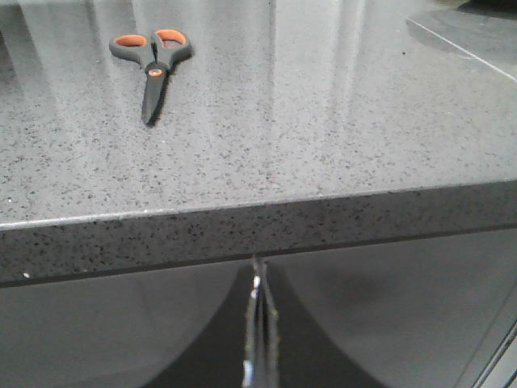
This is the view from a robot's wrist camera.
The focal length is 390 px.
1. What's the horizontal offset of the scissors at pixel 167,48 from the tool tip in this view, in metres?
0.087m to the left.
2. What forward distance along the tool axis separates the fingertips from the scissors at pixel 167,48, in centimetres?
30.9cm.
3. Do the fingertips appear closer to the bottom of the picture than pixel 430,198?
Yes.
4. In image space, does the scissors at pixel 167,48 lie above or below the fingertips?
Above.
